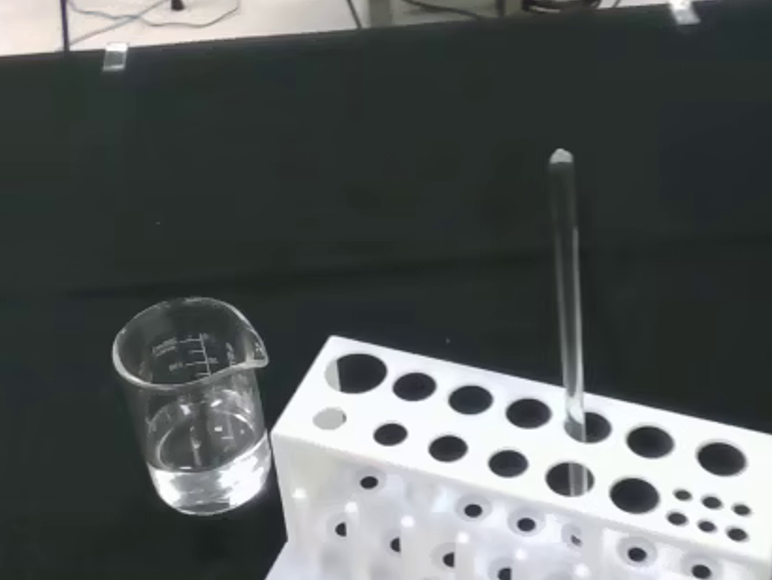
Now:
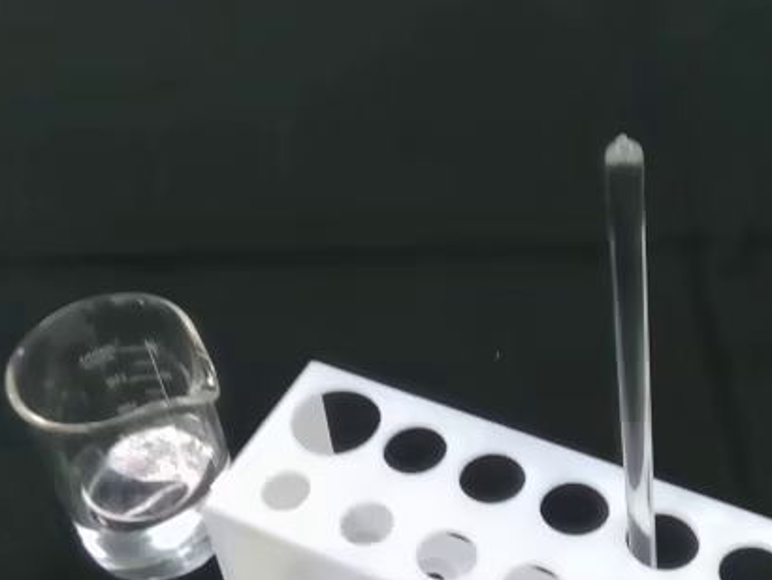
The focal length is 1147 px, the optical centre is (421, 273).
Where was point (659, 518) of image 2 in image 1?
[586, 413]
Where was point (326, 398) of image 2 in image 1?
[346, 359]
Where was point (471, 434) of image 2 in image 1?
[452, 374]
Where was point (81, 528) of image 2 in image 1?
[158, 472]
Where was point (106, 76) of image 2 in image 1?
[95, 149]
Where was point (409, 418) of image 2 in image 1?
[407, 367]
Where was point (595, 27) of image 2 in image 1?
[491, 96]
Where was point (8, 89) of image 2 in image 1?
[12, 164]
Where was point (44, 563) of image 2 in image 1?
[124, 510]
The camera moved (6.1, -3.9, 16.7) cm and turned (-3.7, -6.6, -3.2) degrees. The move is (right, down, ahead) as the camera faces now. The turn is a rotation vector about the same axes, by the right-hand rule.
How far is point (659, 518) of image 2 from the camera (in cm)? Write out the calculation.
In image 1: (586, 413)
Lens distortion: small
With the camera's turn undone = (586, 413) rotated by (3.7, 6.6, 3.2) degrees = (716, 353)
Disparity in y = 353 - 518 = -165 px
Pixels from centre = 353 - 273 = 80 px
Depth = (focal length * move down - pixels from centre * move ahead) / disparity = (1147 * (-3.9) - 80 * 16.7) / (-165) = (-4473.3 - 1336) / (-165) = -5809.3 / (-165) = 35.2 cm
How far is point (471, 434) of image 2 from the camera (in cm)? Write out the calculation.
In image 1: (452, 374)
Lens distortion: small
With the camera's turn undone = (452, 374) rotated by (3.7, 6.6, 3.2) degrees = (581, 306)
Disparity in y = 306 - 434 = -128 px
Pixels from centre = 306 - 273 = 33 px
Depth = (focal length * move down - pixels from centre * move ahead) / disparity = (1147 * (-3.9) - 33 * 16.7) / (-128) = (-4473.3 - 551.1) / (-128) = -5024.4 / (-128) = 39.3 cm
